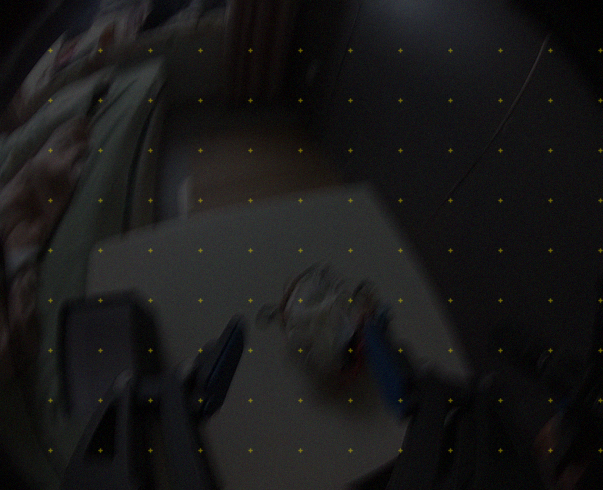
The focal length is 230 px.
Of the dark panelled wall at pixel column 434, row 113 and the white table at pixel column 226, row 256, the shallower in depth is the white table.
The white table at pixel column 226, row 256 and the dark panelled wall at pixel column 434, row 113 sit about 66 centimetres from each other.
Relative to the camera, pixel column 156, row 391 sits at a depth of 6 centimetres.
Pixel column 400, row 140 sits 64 centimetres from the camera.
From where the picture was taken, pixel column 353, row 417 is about 19 centimetres away.
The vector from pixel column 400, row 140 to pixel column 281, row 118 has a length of 93 centimetres.
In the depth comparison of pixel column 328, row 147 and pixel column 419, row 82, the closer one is pixel column 419, row 82.
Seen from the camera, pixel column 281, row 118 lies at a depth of 127 centimetres.
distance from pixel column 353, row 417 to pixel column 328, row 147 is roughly 114 centimetres
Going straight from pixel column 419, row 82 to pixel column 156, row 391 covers 82 centimetres.
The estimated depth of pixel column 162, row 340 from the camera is 20 centimetres.
